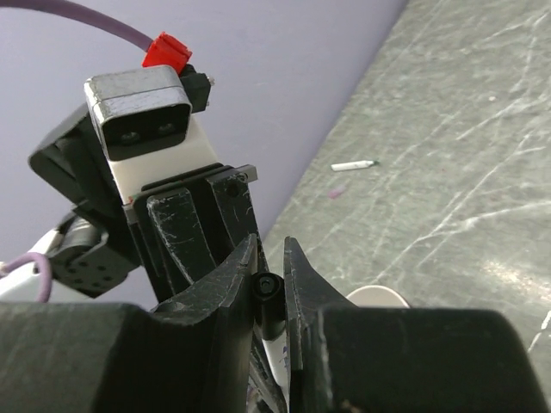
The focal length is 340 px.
**Question:** Please tell me the depth of the point at [442, 18] as seen from the camera. (Unit: centimeters) Round it. Answer in a sentence.
**Answer:** The point at [442, 18] appears at a camera distance of 60 centimetres.

**Question:** Could you estimate how far the point at [481, 362] is from the camera? (Unit: centimeters) Round it. Answer in a sentence.
**Answer:** The point at [481, 362] appears at a camera distance of 3 centimetres.

**Question:** Please compare the point at [287, 36] and the point at [331, 387] and say which is nearer to the camera. Answer in a sentence.
**Answer:** Depth-wise, of the point at [287, 36] and the point at [331, 387], the nearer is the point at [331, 387].

**Question:** Estimate the distance that separates the point at [442, 18] and the point at [388, 372]. (Unit: centimeters) Round it. Answer in a sentence.
**Answer:** The point at [442, 18] and the point at [388, 372] are 73 centimetres apart.

**Question:** Can you tell how far the point at [246, 365] is from the camera? (Unit: centimeters) Round it. Answer in a sentence.
**Answer:** The distance between the camera and the point at [246, 365] comes out to 11 centimetres.

